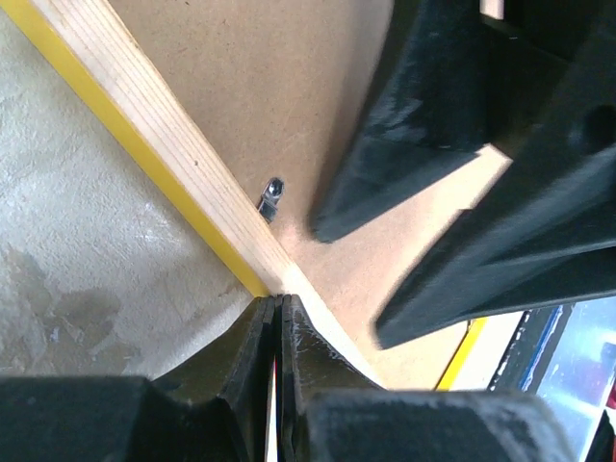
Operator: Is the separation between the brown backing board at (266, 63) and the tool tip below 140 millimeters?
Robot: yes
